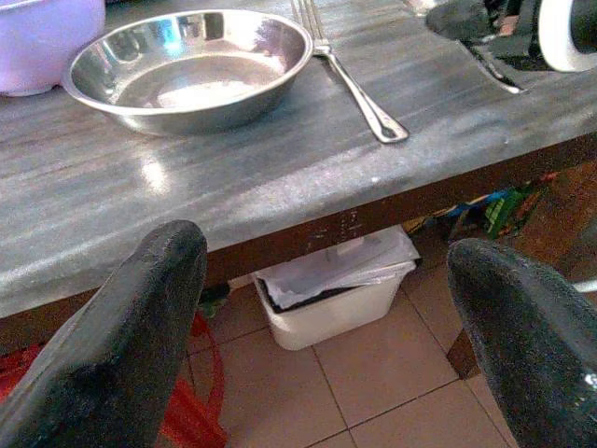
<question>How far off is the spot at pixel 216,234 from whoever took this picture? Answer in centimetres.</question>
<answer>Looks like 17.4 cm.</answer>
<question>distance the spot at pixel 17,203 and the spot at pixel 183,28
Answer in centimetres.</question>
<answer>Around 17.0 cm.</answer>
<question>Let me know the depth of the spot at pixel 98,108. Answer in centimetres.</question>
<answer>Estimated at 19.7 cm.</answer>
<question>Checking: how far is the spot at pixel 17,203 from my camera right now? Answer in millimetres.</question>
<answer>190 mm.</answer>
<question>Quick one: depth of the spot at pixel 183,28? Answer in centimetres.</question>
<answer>Somewhere near 27.7 cm.</answer>
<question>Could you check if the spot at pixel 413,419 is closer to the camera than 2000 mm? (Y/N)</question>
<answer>Y</answer>
